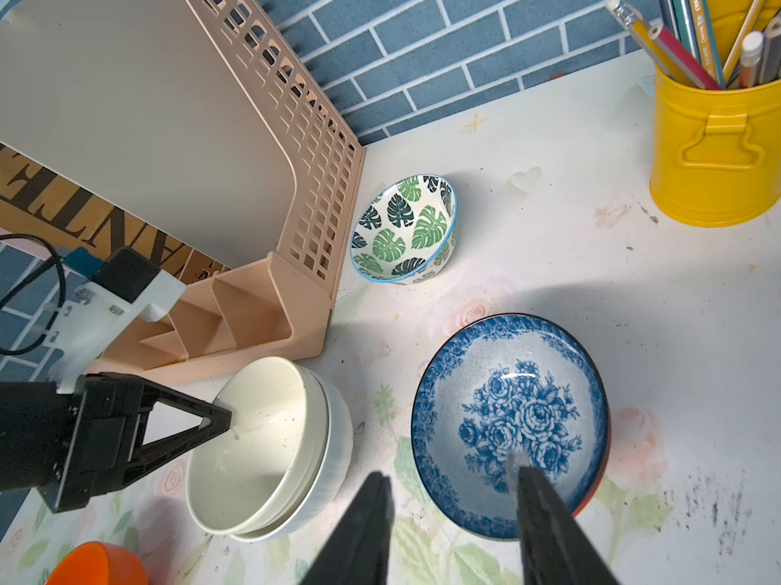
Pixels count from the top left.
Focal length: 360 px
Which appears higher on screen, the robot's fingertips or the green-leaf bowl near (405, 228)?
the green-leaf bowl near (405, 228)
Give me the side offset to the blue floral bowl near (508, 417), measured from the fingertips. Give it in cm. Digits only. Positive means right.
+4.4
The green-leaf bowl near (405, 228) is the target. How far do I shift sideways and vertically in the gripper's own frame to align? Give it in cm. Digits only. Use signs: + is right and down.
[-4.8, +4.7]
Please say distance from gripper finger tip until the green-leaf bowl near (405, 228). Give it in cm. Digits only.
33.8
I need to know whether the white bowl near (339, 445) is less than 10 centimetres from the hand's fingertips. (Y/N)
N
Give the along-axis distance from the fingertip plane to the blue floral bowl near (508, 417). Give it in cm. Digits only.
12.1
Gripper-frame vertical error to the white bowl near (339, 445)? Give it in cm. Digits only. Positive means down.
+13.7
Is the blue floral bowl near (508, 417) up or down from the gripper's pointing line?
down
